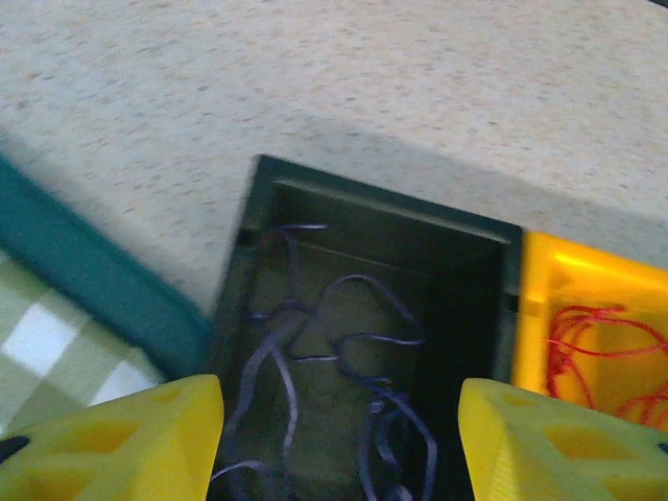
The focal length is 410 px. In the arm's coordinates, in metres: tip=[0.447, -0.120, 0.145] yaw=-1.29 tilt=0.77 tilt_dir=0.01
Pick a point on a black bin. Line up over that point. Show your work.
Black bin: at (492, 313)
Spot straight below the gripper: (280, 375)
Gap right in the picture ≈ 0.080 m
Gap up in the picture ≈ 0.027 m
Picture right, in the arm's axes = (cos(yaw), sin(yaw)) = (cos(-1.29), sin(-1.29)) = (0.277, -0.961)
Picture up, in the arm's axes = (-sin(yaw), cos(yaw)) = (0.961, 0.277)
Move = gap right · picture right + gap up · picture up = 0.080 · (0.277, -0.961) + 0.027 · (0.961, 0.277) = (0.048, -0.069) m
Target = tip + move = (0.447, -0.120) + (0.048, -0.069) = (0.495, -0.189) m
Distance to move = √(0.048² + (-0.069)²) = 0.084 m
Lined up before moving (within 0.02 m)? 0.084 ≥ 0.02, so no
